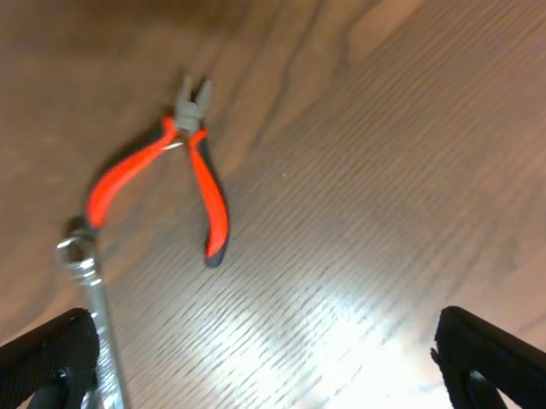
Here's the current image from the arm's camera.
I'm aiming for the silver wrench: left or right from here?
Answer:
My answer: left.
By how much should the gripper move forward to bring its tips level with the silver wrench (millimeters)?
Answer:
The silver wrench is 117mm ahead.
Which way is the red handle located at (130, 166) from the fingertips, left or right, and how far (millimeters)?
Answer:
74mm left.
